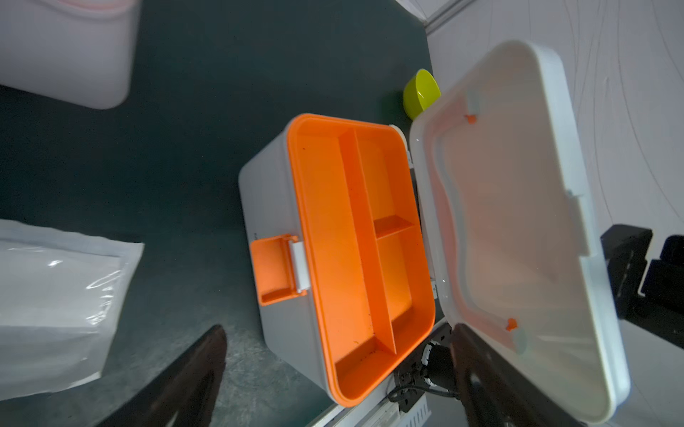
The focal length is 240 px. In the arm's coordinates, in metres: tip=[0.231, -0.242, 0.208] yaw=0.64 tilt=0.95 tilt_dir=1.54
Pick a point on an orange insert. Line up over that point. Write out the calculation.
Orange insert: pixel (333, 222)
Going straight down, the gripper lands at: (211, 297)
Offset right in the image ≈ 0.071 m
Offset up in the image ≈ 0.065 m
Image right, in the arm's axes = (cos(yaw), sin(yaw)) = (cos(0.64), sin(0.64)) = (0.802, 0.597)
Image up, in the arm's axes = (-sin(yaw), cos(yaw)) = (-0.597, 0.802)
Move = offset right × image right + offset up × image up = 0.071 × (0.802, 0.597) + 0.065 × (-0.597, 0.802) = (0.018, 0.095) m
New position = tip + move = (0.231, -0.242) + (0.018, 0.095) = (0.249, -0.147) m
Length of the move = √(0.018² + 0.095²) = 0.097 m
Lined up before moving (within 0.02 m)? 0.097 ≥ 0.02, so no
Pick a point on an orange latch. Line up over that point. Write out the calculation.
Orange latch: pixel (274, 270)
Going straight down, the gripper lands at: (211, 297)
Offset right in the image ≈ 0.014 m
Offset up in the image ≈ 0.025 m
Image right, in the arm's axes = (cos(yaw), sin(yaw)) = (cos(0.64), sin(0.64)) = (0.802, 0.597)
Image up, in the arm's axes = (-sin(yaw), cos(yaw)) = (-0.597, 0.802)
Move = offset right × image right + offset up × image up = 0.014 × (0.802, 0.597) + 0.025 × (-0.597, 0.802) = (-0.004, 0.028) m
New position = tip + move = (0.231, -0.242) + (-0.004, 0.028) = (0.227, -0.214) m
Length of the move = √((-0.004)² + 0.028²) = 0.028 m
Lined up before moving (within 0.02 m)? 0.028 ≥ 0.02, so no
